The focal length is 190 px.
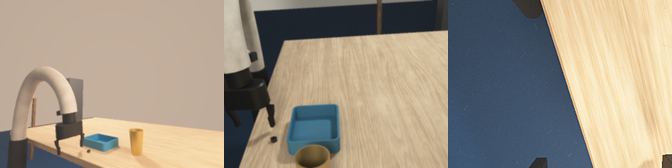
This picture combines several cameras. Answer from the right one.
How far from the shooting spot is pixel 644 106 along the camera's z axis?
15.9 centimetres

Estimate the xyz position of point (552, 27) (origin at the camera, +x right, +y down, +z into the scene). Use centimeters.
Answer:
(-0.4, -4.3, 16.1)

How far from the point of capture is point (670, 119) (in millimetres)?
158

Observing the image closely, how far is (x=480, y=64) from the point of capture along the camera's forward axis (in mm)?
881

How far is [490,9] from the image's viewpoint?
0.867 m

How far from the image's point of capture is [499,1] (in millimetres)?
862

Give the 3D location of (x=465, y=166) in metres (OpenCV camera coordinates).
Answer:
(-0.404, 0.370, 0.910)

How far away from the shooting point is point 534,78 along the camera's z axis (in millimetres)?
869

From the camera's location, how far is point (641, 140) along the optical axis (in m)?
0.161

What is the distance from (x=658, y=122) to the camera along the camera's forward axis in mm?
159

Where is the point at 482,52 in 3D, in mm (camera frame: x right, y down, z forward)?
(-300, -119, 878)

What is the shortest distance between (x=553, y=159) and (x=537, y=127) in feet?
0.549

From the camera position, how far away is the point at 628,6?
0.156m

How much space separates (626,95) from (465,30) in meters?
0.857
